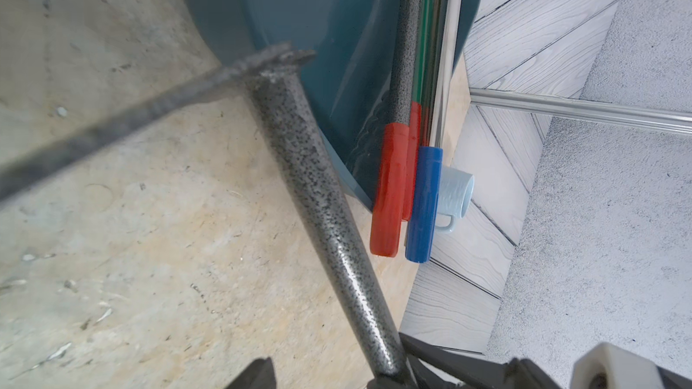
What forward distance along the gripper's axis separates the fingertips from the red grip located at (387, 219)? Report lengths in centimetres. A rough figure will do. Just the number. 15
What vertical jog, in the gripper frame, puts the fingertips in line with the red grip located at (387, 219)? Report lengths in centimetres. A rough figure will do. down: 3
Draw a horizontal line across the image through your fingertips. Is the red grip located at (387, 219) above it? yes
